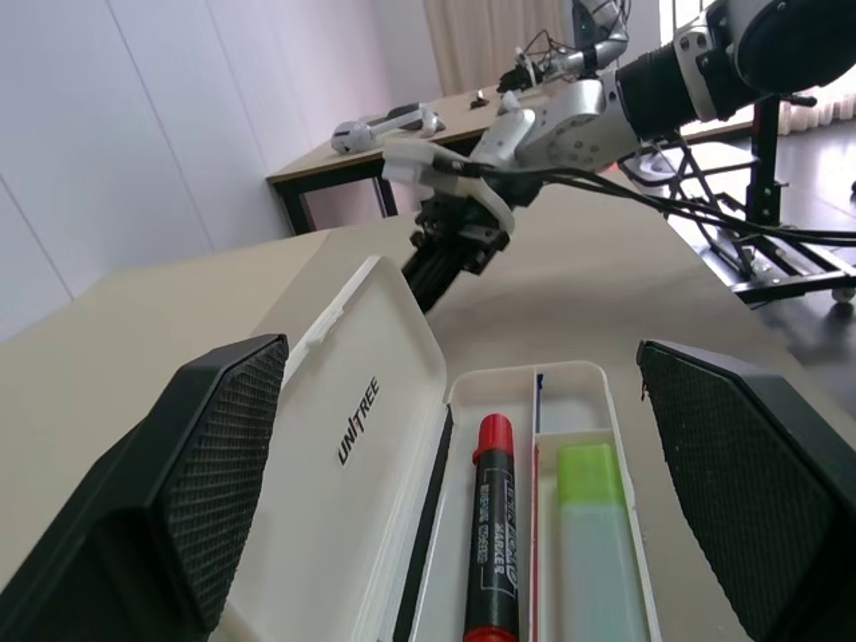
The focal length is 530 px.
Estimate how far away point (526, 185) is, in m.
0.376
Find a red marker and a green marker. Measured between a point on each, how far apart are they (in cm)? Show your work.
Red marker: at (494, 535), depth ≈ 20.5 cm
Green marker: at (593, 549), depth ≈ 19.7 cm
Offset in the image plane ≈ 3.6 cm
Depth offset = 20.5 - 19.7 = 0.8 cm
Distance = √(offset in the image plane² + depth offset²) = √(3.6² + 0.8²) = 3.7 cm
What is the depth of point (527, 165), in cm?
38.3
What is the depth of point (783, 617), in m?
0.063
